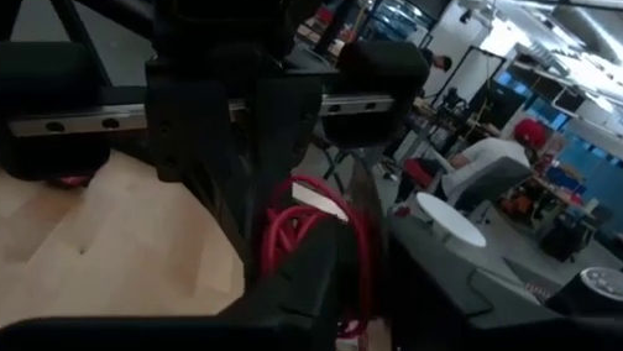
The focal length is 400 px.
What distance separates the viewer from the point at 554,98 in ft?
16.15

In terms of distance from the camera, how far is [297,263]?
7.5 cm

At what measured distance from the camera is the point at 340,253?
0.319ft

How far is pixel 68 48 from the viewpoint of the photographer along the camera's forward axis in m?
0.15

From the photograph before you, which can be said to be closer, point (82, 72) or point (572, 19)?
point (82, 72)

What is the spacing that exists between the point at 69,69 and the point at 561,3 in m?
4.99

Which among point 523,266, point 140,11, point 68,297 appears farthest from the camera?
point 523,266

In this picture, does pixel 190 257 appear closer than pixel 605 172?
Yes

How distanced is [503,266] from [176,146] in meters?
4.05

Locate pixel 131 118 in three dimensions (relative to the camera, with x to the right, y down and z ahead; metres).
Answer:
(-0.073, -0.023, 0.164)

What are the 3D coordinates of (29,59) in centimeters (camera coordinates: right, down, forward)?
(-9.9, -4.0, 14.1)

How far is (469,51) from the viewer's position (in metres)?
4.88

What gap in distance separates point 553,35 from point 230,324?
5764 millimetres

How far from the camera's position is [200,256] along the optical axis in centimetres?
54.1

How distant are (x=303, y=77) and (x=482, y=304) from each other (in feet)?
0.45

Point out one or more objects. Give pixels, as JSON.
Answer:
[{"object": "coil", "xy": [272, 242]}]

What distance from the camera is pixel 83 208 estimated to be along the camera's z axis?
19.63 inches

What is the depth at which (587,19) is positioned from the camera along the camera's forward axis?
13.576ft
